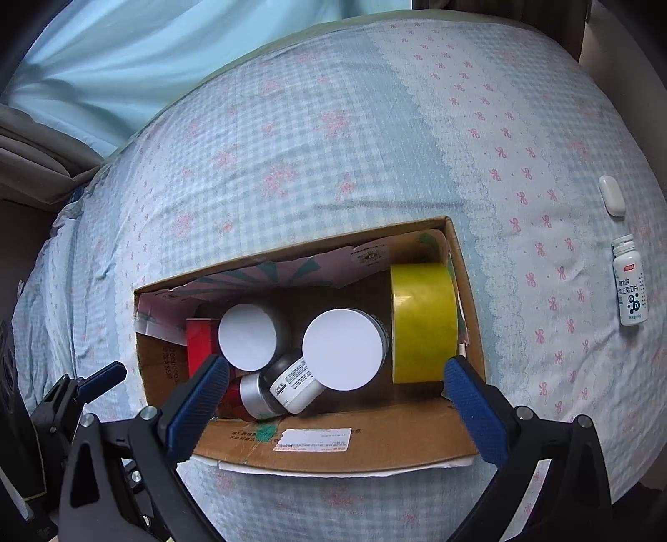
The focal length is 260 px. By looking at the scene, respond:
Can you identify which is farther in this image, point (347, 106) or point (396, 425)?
point (347, 106)

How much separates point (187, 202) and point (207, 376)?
13.18 inches

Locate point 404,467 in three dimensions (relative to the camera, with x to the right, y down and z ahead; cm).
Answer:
(4.7, 12.1, 13.5)

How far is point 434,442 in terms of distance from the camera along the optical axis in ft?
0.487

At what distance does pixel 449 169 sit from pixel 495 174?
0.180ft

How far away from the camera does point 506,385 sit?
0.658 feet

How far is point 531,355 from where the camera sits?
19.7 cm

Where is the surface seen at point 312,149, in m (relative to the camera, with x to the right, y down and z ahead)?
(-0.027, -0.166, 0.281)

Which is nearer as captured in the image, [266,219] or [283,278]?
[283,278]

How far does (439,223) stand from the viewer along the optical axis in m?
0.150

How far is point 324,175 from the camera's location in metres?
0.272

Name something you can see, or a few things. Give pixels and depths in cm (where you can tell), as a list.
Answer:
- open cardboard box [375,438]: 17.5 cm
- light blue curtain [146,54]
- white case [612,195]
- yellow tape roll [421,321]: 15.7 cm
- white bottle [630,284]

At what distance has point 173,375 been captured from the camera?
24.0 cm

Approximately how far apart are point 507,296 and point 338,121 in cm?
28.3

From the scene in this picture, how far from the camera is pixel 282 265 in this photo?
19.0 centimetres

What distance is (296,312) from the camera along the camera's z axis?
0.857 feet

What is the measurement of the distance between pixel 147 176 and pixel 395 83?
0.481 m

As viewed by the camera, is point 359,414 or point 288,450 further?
point 359,414
